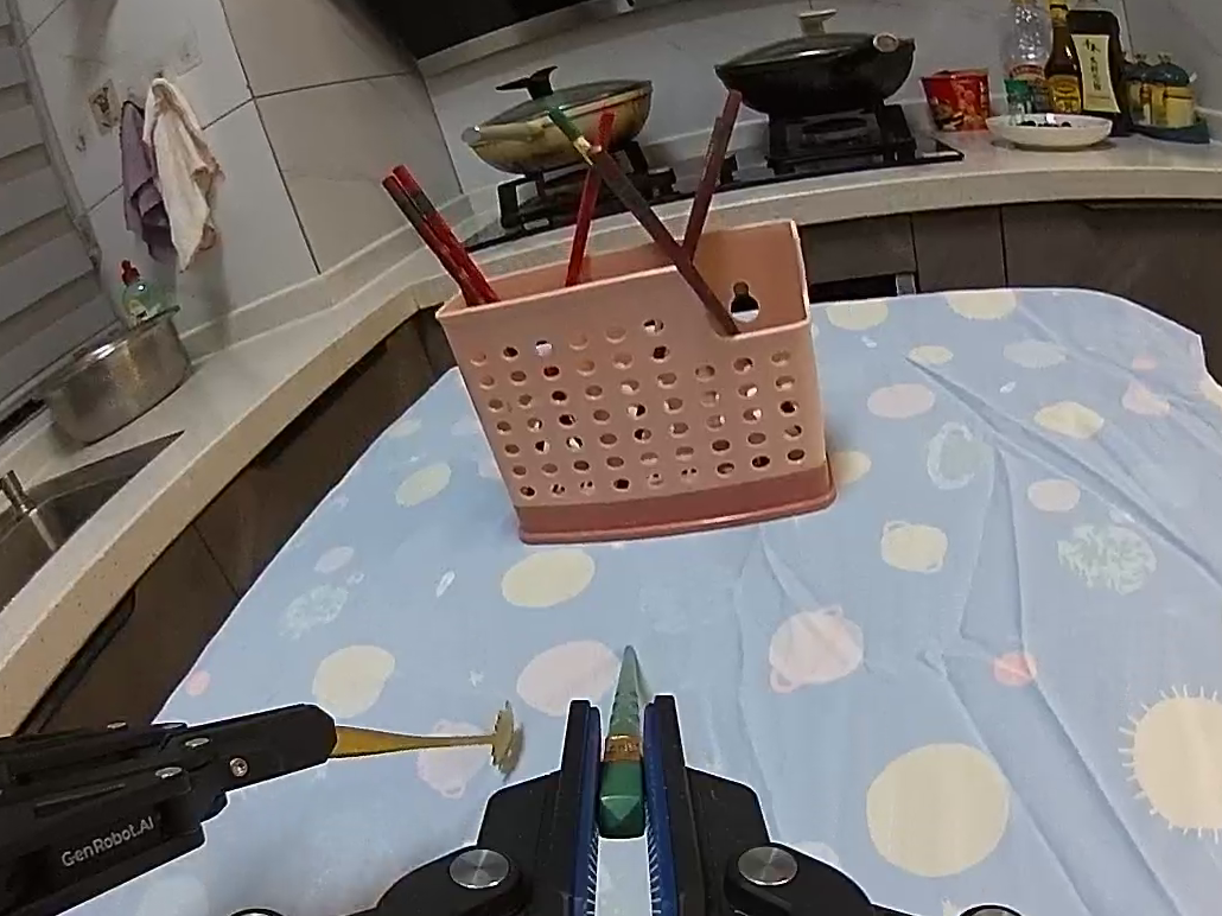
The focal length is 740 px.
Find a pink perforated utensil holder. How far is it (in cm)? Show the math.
Pixel: (630, 418)
Endpoints: (481, 420), (814, 360)
Span in the image = √((814 - 481)² + (420 - 360)²) = 338 px
Real span ≈ 17.8 cm
Distance from the camera = focal length × real span / span in the image = 740 × 17.8 / 338 = 39.0 cm
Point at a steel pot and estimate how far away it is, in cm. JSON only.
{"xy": [821, 70], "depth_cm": 85.9}
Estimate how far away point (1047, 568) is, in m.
0.30
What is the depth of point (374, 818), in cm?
29.2
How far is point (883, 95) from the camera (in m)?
0.93
